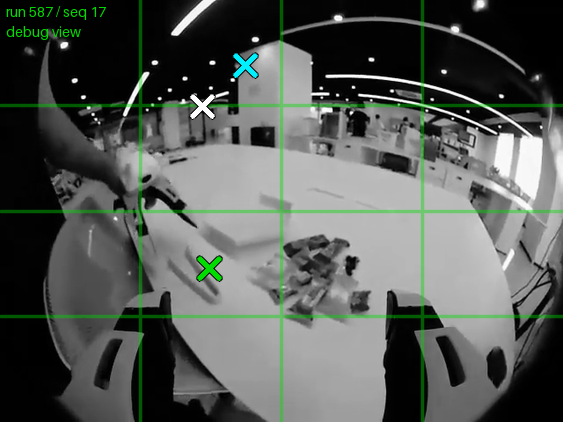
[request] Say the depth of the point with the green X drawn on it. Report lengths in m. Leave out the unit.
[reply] 0.32
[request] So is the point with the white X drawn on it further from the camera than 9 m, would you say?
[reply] No.
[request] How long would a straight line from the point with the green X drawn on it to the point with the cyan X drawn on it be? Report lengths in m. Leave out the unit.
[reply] 3.97
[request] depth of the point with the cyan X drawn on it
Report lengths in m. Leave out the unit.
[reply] 2.82
